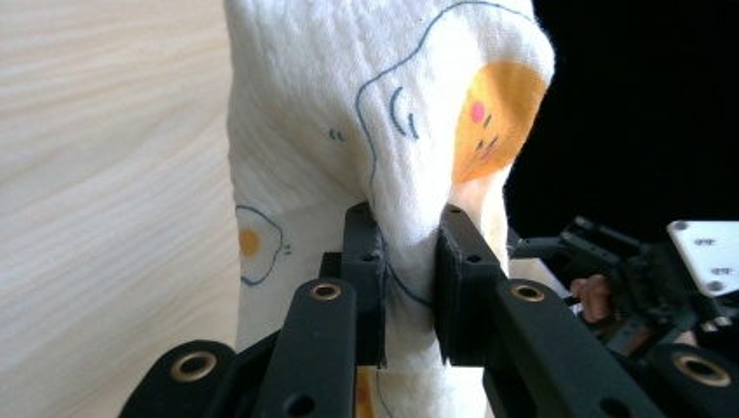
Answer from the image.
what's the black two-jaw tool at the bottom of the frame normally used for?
gripping and holding objects
Which one is closer up, point column 67, row 74 or point column 412, row 354?
point column 412, row 354
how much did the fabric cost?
Can't tell the price from a photo.
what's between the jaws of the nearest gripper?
the white printed cloth
how far away is the cloth @ column 366, row 131 from the camera in this shot
No need to be exact.
89 mm
Depth ordering question: point column 257, row 366 in front of point column 419, row 100 relative to the camera?
yes
